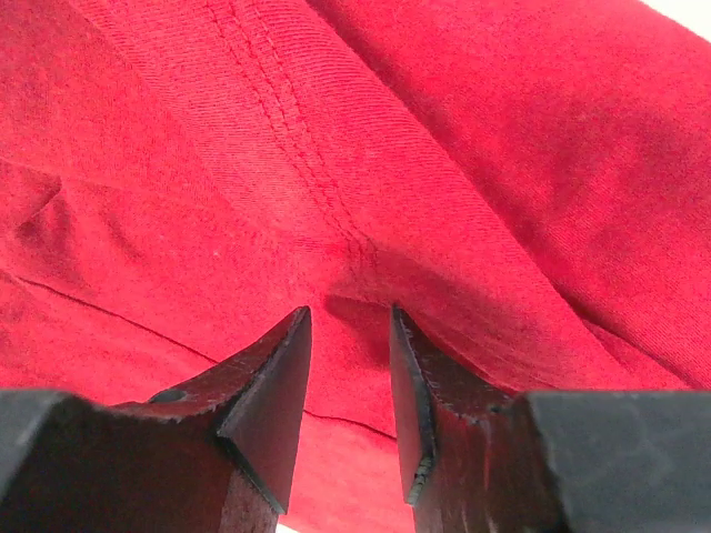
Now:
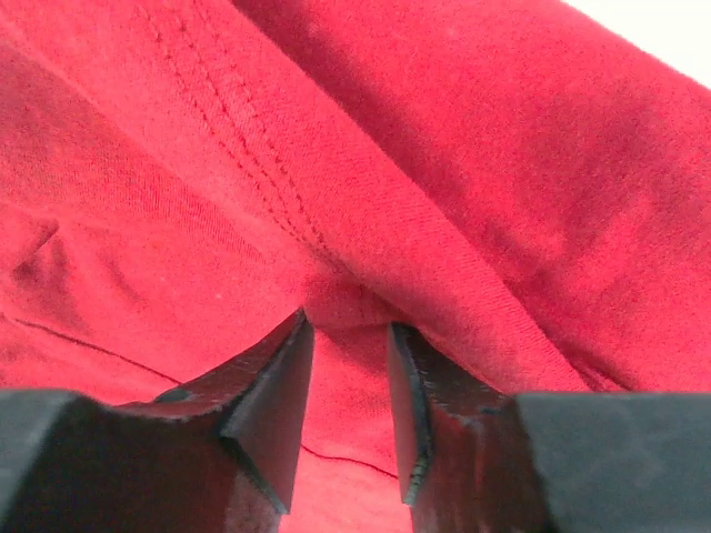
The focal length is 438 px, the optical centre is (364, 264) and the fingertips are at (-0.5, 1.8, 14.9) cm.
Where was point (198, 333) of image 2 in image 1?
[196, 293]
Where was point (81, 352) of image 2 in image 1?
[83, 312]
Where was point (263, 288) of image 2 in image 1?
[261, 245]
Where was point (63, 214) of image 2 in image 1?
[64, 172]
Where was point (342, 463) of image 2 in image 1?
[337, 423]
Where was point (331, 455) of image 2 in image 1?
[326, 415]
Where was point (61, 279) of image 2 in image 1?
[64, 238]
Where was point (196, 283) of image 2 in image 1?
[194, 241]
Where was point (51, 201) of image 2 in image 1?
[51, 162]
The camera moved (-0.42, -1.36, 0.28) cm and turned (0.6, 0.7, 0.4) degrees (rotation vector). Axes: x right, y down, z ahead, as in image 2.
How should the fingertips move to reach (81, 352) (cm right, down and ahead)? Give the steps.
Same point in image 1: (83, 312)
Lens distortion: small
Without the rotation = (83, 312) rotated by (-0.6, -0.7, -0.4) degrees = (75, 319)
Shift in y = 319 - 352 = -33 px
Pixels from centre = 319 - 264 = 55 px
Depth = (focal length * move down - pixels from centre * move ahead) / shift = (438 * (-1.36) - 55 * 0.28) / (-33) = (-595.68 - 15.4) / (-33) = -611.08 / (-33) = 18.5 cm
Right of the camera: about -12.1 cm
Down from the camera: about 3.8 cm
From the fingertips = (right, down, depth) - fingertips = (-12.1, 3.8, 18.5) - (-0.5, 1.8, 14.9) = (-11.6, 2.0, 3.6) cm
Would closing now pinch that exact spot? no
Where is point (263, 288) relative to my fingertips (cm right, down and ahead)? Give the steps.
Same point in image 1: (261, 245)
Lens distortion: small
Without the rotation = (261, 245) rotated by (-0.6, -0.7, -0.4) degrees = (255, 250)
Shift in y = 250 - 288 = -38 px
Pixels from centre = 250 - 264 = -14 px
Depth = (focal length * move down - pixels from centre * move ahead) / shift = (438 * (-1.36) - (-14) * 0.28) / (-38) = (-595.68 - (-3.92)) / (-38) = -591.76 / (-38) = 15.6 cm
Right of the camera = (x - centre x) * depth / focal length = (263 - 364) * 15.6 / 438 = -3.6 cm
Down from the camera = (y - centre y) * depth / focal length = (288 - 264) * 15.6 / 438 = 0.9 cm
From the fingertips = (right, down, depth) - fingertips = (-3.6, 0.9, 15.6) - (-0.5, 1.8, 14.9) = (-3.1, -0.9, 0.7) cm
Would closing now pinch that exact spot? maybe
